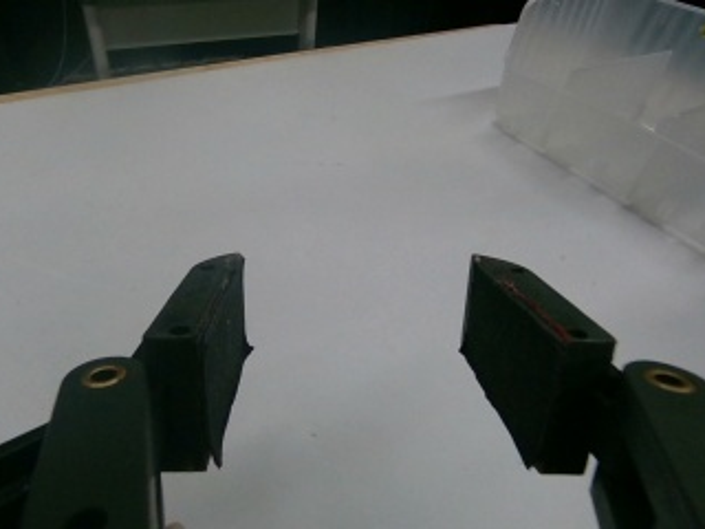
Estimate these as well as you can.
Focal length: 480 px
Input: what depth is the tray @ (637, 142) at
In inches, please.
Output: 14.0 in
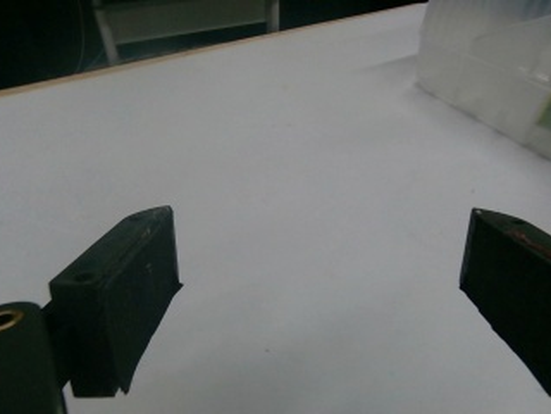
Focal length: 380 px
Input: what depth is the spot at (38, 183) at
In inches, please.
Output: 12.1 in
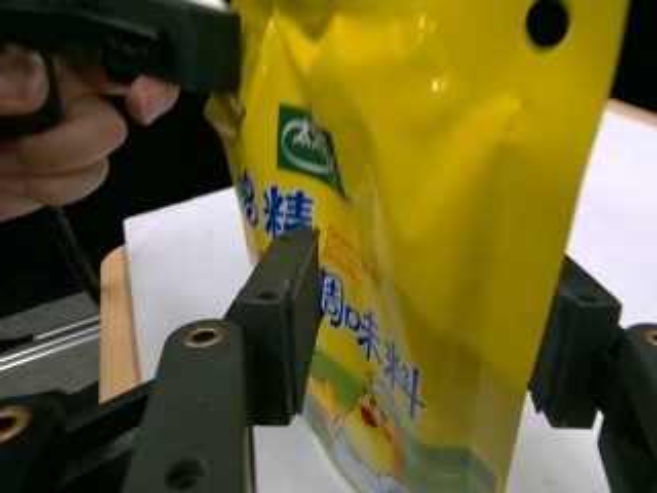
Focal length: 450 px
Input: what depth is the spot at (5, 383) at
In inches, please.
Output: 43.5 in
